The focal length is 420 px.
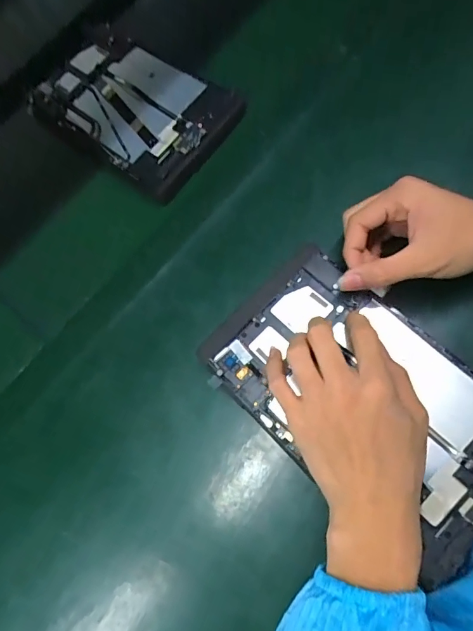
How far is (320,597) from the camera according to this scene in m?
0.273

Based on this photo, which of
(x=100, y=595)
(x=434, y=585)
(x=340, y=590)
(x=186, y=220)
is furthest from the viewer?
(x=186, y=220)

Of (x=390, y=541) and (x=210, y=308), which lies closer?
(x=390, y=541)

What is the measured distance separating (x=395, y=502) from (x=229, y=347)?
0.180 meters

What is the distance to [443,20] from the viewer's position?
514 mm

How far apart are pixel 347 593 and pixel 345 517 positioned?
0.143 ft

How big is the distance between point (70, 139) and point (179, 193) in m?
0.155

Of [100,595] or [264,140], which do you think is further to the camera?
[264,140]

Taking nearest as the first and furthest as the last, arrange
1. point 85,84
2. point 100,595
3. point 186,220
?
1. point 100,595
2. point 186,220
3. point 85,84

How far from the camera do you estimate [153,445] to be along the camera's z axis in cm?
39.5

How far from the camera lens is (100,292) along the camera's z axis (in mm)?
440

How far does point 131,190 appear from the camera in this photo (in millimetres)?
466

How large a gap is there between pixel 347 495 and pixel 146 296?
264mm

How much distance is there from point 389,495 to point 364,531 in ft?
0.096

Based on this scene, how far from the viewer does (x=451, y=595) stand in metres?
0.285

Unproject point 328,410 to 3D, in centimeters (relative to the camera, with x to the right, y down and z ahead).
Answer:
(6.4, 6.6, 29.1)

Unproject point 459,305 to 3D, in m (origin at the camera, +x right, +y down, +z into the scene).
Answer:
(0.207, -0.010, 0.389)

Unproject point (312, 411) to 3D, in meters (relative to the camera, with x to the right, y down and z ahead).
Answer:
(0.054, 0.068, 0.294)

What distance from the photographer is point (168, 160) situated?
46.5cm

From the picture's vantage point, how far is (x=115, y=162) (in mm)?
473

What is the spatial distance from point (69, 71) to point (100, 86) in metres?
0.051

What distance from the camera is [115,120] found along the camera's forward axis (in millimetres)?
493

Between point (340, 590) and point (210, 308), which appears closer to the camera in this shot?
point (340, 590)
